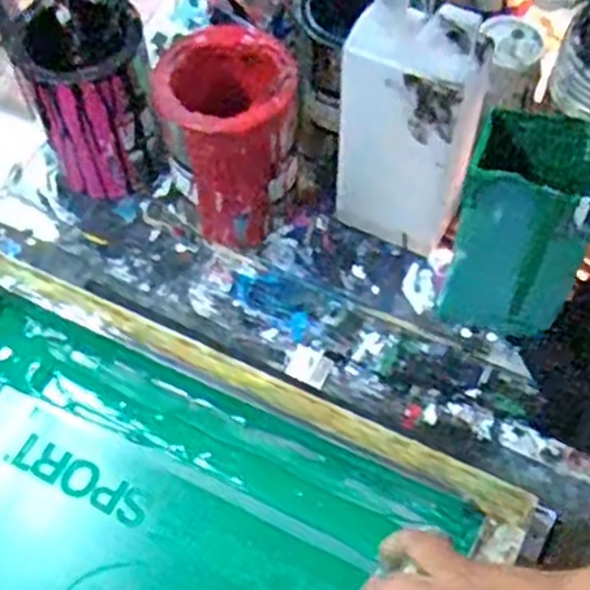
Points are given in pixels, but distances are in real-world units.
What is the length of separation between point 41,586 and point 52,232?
330 millimetres

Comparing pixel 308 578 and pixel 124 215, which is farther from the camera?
pixel 124 215

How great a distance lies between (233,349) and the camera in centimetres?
72.0

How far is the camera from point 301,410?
0.638 metres

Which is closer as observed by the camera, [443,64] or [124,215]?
[443,64]

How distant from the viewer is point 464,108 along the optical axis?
0.598 m

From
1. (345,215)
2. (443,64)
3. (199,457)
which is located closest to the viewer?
(443,64)

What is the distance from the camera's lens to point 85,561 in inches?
24.42

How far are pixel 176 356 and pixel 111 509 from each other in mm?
131

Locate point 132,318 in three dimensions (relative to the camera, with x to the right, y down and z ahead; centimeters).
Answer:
(-13.3, 2.0, 68.7)

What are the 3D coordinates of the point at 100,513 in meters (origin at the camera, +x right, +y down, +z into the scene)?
(-0.151, 0.170, 0.638)

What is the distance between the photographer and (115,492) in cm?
64.7

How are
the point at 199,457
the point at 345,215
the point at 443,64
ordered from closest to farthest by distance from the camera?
1. the point at 443,64
2. the point at 199,457
3. the point at 345,215

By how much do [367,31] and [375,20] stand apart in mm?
10

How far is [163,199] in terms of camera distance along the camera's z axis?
794mm

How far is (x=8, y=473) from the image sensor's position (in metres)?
0.658

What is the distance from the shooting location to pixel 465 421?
0.679 metres

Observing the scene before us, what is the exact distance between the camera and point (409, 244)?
2.433 feet

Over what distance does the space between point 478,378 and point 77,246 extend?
0.380 meters

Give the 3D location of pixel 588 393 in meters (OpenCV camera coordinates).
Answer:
(0.238, 0.081, 0.677)

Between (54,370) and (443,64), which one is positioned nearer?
(443,64)

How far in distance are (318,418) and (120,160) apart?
31.1 cm

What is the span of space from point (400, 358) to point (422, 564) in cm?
24.6
